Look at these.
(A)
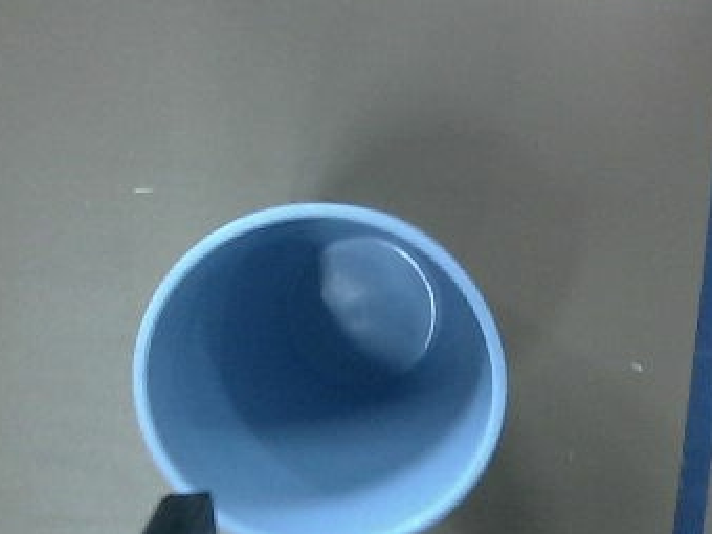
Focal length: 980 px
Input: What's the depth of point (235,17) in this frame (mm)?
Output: 304 mm
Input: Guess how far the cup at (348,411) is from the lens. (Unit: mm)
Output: 293 mm
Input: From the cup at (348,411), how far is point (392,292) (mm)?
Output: 41 mm
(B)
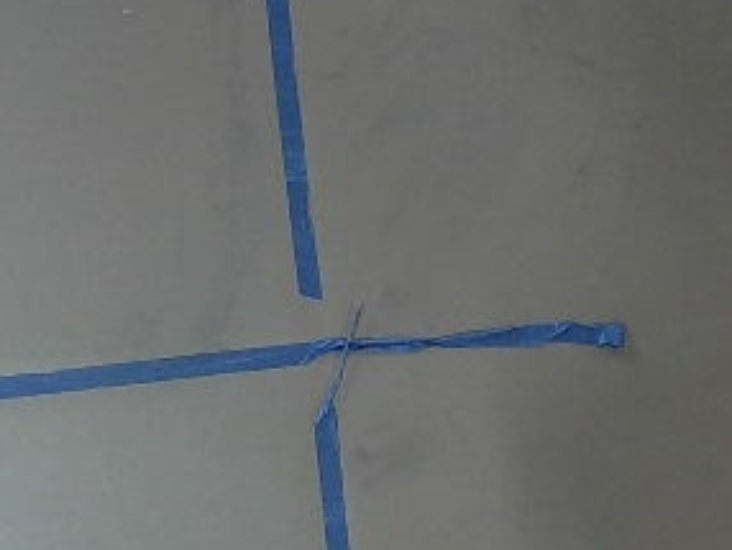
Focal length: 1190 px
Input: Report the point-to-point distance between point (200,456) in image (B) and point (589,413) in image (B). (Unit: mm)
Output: 173 mm
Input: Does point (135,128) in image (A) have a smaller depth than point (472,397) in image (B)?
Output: Yep
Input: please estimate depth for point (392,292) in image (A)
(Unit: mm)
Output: 309 mm
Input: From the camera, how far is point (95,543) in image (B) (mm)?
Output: 517 mm
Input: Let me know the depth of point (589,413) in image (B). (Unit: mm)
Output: 529 mm
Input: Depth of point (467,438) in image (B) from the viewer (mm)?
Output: 526 mm
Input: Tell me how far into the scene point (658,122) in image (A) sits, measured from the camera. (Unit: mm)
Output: 295 mm
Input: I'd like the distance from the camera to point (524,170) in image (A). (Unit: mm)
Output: 301 mm
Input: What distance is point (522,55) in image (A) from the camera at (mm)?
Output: 296 mm
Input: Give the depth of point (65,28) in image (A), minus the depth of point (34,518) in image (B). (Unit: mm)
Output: -206 mm
